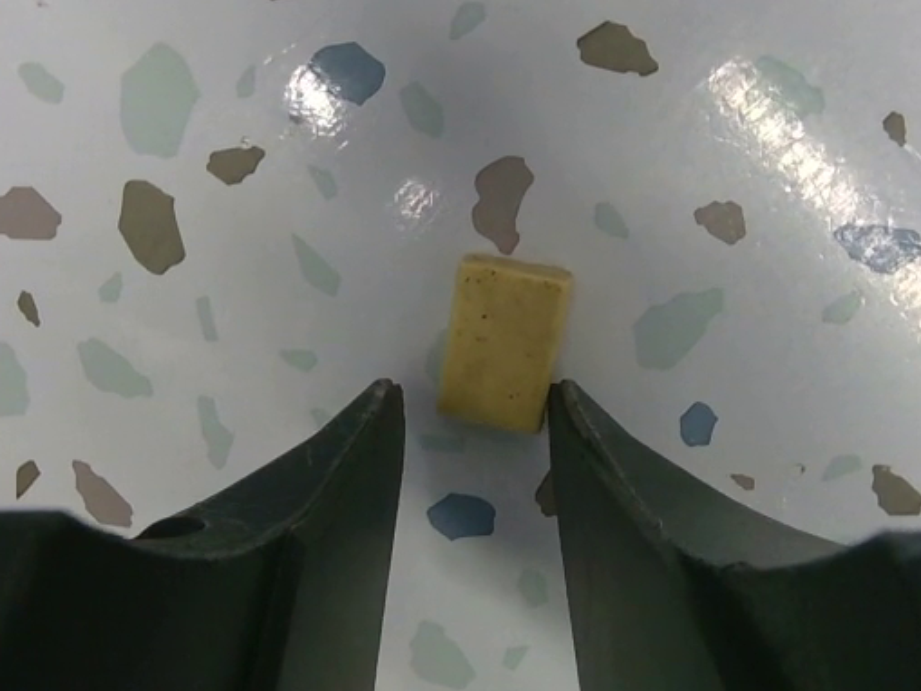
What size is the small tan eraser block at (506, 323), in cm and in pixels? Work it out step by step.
Real span ~ 3.4 cm
Endpoints: (489, 424), (517, 262)
Span in the image = sqrt((517 - 489)**2 + (424 - 262)**2) = 164 px
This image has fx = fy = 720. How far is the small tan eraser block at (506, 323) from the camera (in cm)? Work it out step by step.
Distance from the camera = focal length * real span / span in the image = 720 * 3.4 / 164 = 14.9 cm
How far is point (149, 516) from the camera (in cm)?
18.0
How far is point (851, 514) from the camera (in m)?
0.15
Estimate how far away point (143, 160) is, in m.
0.16
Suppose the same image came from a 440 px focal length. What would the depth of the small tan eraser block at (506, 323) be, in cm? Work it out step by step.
Distance from the camera = focal length * real span / span in the image = 440 * 3.4 / 164 = 9.1 cm
